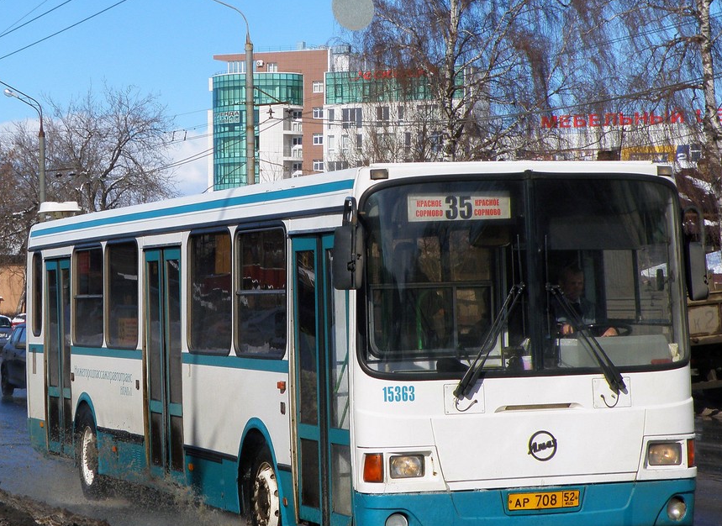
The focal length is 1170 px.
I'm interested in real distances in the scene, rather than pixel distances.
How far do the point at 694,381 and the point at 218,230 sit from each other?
11415mm

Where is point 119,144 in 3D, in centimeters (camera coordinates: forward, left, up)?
(5445, 1115, 546)

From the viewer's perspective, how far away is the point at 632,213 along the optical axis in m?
7.20

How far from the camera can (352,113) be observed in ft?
128

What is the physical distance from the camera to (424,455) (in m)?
6.64

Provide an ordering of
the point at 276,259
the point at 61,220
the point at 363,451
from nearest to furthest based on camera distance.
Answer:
the point at 363,451
the point at 276,259
the point at 61,220

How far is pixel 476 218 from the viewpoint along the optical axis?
6.91 m

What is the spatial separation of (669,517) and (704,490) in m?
4.19

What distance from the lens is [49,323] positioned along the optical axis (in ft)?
43.1

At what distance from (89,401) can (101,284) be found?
122 centimetres

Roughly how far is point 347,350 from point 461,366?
70cm

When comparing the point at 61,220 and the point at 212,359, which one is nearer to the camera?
the point at 212,359

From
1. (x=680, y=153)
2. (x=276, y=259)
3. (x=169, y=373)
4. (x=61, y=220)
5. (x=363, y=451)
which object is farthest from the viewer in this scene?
(x=680, y=153)

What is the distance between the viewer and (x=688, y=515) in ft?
22.7

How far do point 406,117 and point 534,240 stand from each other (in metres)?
25.3

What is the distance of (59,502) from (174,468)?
2.23m

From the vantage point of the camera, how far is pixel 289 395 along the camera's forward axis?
7834 millimetres

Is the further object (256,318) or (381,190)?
(256,318)

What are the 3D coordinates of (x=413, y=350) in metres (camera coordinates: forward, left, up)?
(6.76, -0.31, -0.51)

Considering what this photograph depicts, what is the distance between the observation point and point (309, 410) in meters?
7.57

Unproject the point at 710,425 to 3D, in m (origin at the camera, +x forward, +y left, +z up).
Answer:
(17.31, -5.18, -2.41)

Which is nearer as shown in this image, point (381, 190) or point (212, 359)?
point (381, 190)

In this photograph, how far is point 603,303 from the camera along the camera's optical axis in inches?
276
